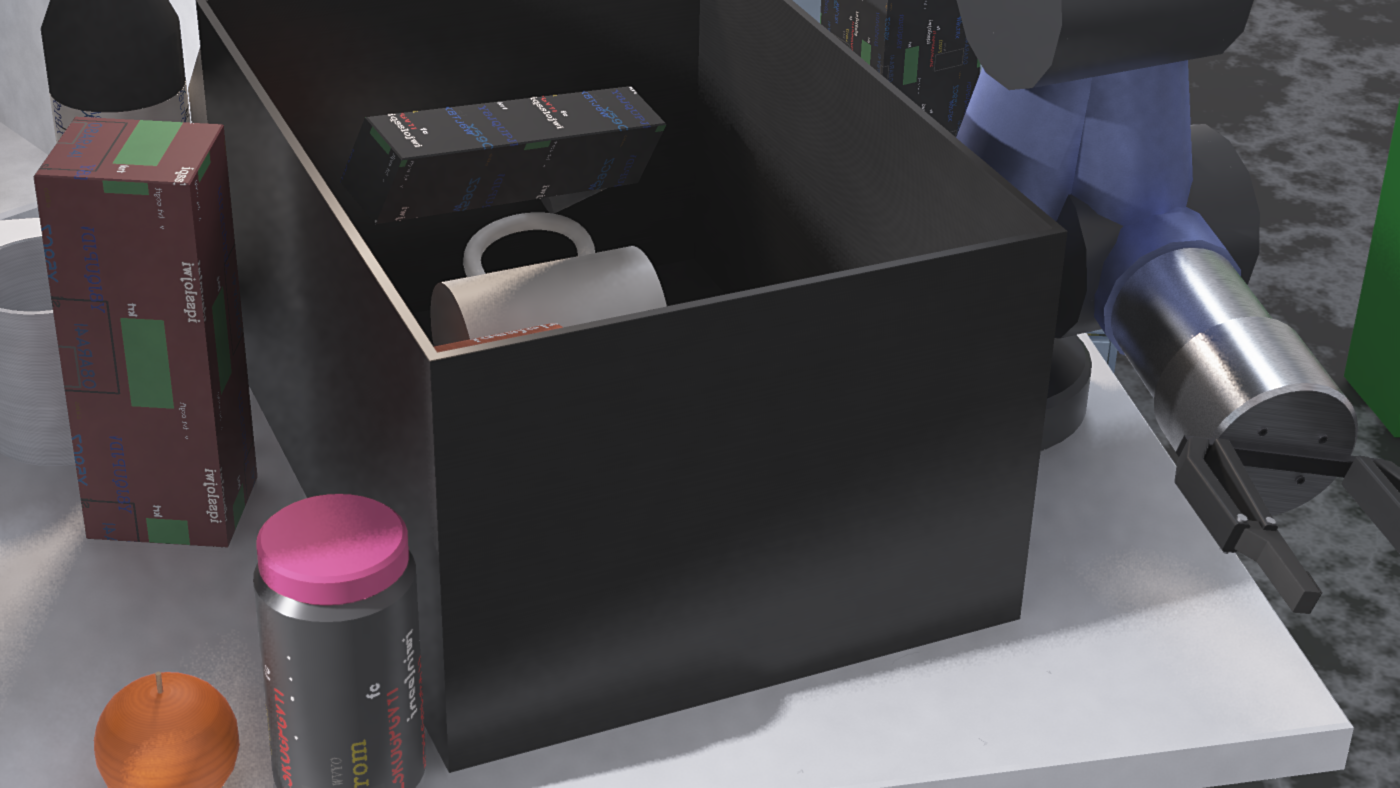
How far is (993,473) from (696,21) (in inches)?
15.82

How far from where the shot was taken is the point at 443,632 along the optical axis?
100.8cm

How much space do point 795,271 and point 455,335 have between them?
198 mm

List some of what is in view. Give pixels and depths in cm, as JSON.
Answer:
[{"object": "box", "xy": [499, 152], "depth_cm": 120.6}]

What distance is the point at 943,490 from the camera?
109.0 centimetres

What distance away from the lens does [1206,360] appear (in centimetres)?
110.3

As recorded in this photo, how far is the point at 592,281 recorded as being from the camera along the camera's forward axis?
1.274 m

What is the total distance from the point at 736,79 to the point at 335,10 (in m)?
0.233

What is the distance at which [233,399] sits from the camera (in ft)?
3.887

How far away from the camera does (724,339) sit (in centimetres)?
99.0

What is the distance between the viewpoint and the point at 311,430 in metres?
1.185

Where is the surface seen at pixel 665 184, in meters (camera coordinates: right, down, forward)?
(-0.021, -0.129, 1.420)

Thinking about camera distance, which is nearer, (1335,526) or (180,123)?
(180,123)

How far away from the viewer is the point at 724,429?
1016mm

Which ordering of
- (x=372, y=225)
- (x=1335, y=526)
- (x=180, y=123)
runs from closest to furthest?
(x=180, y=123), (x=372, y=225), (x=1335, y=526)

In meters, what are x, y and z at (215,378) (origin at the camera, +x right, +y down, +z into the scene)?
(-0.240, -0.008, 1.147)

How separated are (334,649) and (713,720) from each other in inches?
8.05

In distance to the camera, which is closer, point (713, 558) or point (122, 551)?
point (713, 558)
